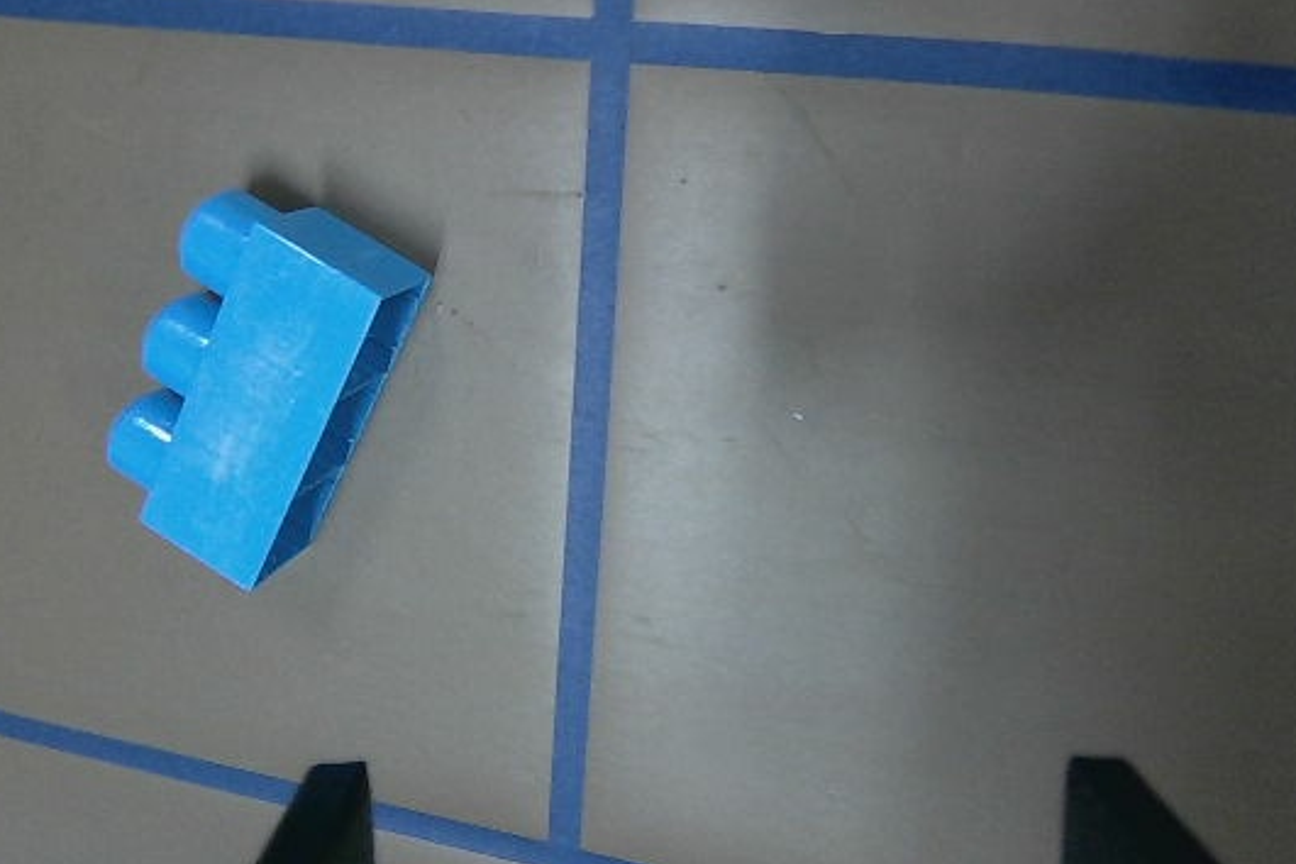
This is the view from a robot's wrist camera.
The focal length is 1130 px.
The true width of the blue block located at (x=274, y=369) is 6.1 cm.
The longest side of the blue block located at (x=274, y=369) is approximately 9.8 cm.
